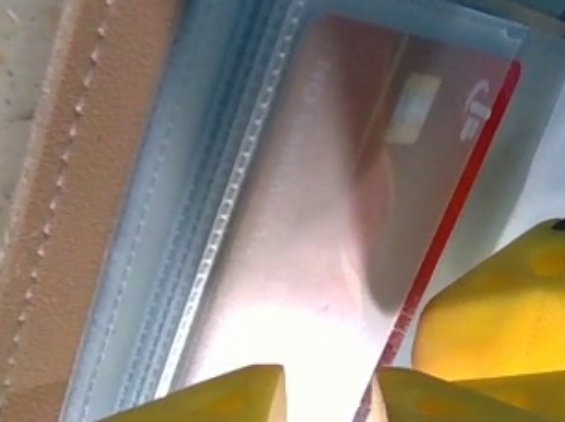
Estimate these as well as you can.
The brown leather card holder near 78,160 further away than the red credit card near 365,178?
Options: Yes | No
No
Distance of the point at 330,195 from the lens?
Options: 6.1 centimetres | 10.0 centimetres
10.0 centimetres
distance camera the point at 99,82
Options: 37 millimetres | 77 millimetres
77 millimetres
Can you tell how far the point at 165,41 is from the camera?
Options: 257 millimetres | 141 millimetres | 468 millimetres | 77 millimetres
77 millimetres
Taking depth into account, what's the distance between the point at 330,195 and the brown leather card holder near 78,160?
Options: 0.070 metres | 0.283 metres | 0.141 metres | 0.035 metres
0.035 metres
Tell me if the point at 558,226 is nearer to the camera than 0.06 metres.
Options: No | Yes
No
